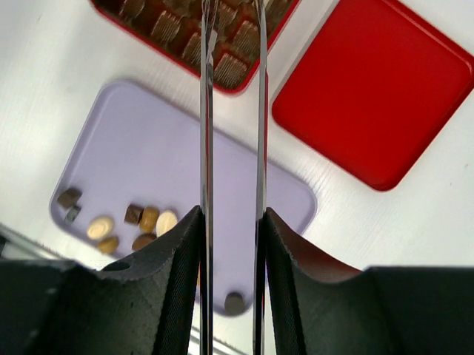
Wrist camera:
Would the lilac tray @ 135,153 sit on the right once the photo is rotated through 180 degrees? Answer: yes
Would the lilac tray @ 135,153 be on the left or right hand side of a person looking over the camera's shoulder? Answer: left
